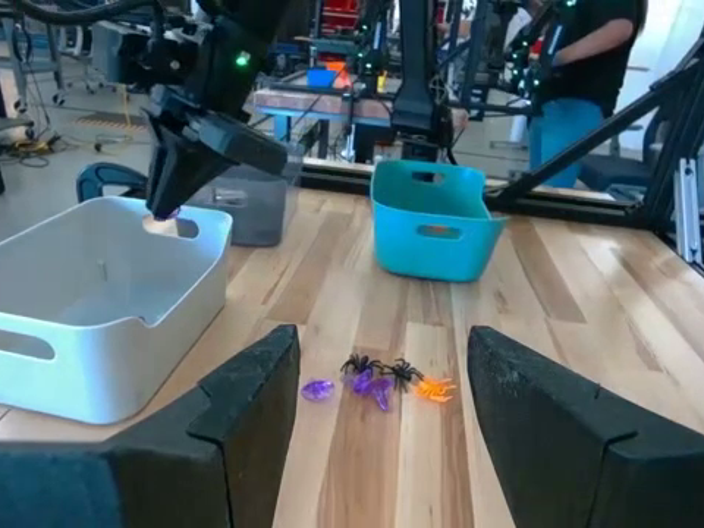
<question>Is the strip of image to the left of the white bin seen at (72, 313) wider than the strip to its right?</question>
<answer>No</answer>
<question>To centre the white bin seen at (72, 313), which direction would be counterproductive to pan, left or right?</question>
<answer>Right</answer>
